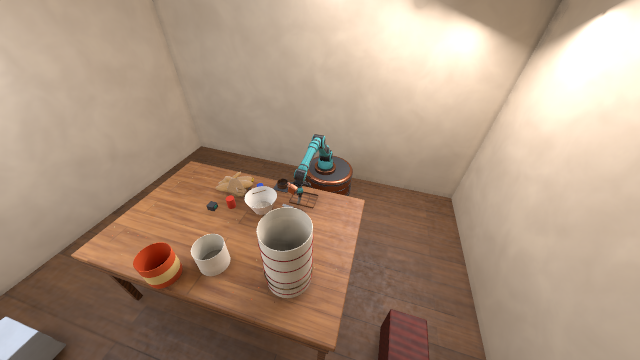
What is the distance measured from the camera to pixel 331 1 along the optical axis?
2.221 m

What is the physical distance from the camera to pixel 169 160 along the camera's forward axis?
3.385m

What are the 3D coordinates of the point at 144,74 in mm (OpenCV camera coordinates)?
(-2112, -1270, 2781)

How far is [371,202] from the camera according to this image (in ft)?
10.031

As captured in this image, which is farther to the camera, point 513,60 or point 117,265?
point 513,60

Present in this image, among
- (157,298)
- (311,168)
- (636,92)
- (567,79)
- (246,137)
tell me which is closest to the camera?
(636,92)

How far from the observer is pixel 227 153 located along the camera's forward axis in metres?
3.807

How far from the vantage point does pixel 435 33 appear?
2.148 m

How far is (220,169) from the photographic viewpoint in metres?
2.288

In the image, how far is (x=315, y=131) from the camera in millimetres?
3143

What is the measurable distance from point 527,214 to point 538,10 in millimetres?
1658

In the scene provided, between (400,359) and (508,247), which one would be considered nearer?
(400,359)

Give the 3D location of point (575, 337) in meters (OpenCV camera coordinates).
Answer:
(1.289, 0.794, 1.166)

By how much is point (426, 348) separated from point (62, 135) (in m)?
3.532

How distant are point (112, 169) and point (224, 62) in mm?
1818

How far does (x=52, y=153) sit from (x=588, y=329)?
157.91 inches

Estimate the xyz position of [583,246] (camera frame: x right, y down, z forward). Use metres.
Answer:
(1.396, 0.352, 1.224)

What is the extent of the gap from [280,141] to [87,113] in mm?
2066

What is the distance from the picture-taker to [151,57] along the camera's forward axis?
9.251ft

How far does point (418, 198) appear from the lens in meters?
3.152

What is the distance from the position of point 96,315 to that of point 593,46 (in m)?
4.069

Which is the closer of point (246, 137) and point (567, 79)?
point (567, 79)

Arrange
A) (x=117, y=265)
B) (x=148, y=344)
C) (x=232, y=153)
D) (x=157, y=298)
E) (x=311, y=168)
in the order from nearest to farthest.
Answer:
(x=117, y=265), (x=148, y=344), (x=157, y=298), (x=311, y=168), (x=232, y=153)
